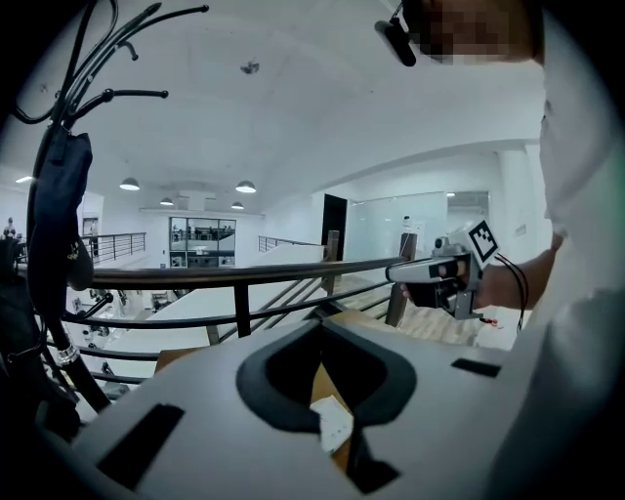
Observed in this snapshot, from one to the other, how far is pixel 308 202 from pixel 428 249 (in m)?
3.08

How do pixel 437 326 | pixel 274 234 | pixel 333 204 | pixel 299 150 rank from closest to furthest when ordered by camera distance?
pixel 437 326, pixel 299 150, pixel 333 204, pixel 274 234

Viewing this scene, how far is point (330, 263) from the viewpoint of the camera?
0.84m

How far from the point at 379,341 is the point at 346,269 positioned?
83.7cm

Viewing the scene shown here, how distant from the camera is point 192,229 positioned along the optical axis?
16.726ft

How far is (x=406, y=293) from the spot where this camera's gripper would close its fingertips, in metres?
0.20

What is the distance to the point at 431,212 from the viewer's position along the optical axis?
2789 mm

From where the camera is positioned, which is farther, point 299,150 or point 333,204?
point 333,204

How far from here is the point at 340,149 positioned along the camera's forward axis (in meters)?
2.21

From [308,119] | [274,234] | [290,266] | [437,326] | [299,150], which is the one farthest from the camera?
[274,234]

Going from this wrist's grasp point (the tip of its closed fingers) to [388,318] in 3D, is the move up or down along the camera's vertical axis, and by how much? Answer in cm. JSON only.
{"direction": "down", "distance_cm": 71.9}

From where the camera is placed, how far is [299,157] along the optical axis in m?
3.22

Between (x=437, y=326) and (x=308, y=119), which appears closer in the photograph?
(x=437, y=326)

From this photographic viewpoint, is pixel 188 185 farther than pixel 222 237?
No

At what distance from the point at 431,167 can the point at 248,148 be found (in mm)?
4462

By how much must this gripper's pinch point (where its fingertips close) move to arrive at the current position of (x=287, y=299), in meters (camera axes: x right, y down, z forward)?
(-0.456, 0.736, 2.183)

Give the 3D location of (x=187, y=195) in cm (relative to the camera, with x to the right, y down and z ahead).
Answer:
(-471.7, -200.9, 425.7)

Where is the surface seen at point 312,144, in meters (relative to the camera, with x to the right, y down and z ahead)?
(-0.054, -2.282, 2.777)

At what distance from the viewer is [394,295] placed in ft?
4.72

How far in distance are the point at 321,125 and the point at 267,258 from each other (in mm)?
2846

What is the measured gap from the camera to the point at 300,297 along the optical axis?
8.084ft

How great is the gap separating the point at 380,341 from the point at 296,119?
3583 millimetres

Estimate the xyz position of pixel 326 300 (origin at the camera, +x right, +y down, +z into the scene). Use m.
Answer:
(0.068, 0.307, 0.880)

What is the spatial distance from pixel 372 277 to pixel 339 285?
3.411ft

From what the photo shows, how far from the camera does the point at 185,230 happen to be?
4.93 metres

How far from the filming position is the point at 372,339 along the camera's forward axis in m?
0.07

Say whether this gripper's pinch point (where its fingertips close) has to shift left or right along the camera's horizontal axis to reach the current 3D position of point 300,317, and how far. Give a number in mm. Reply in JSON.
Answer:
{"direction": "left", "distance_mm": 265}
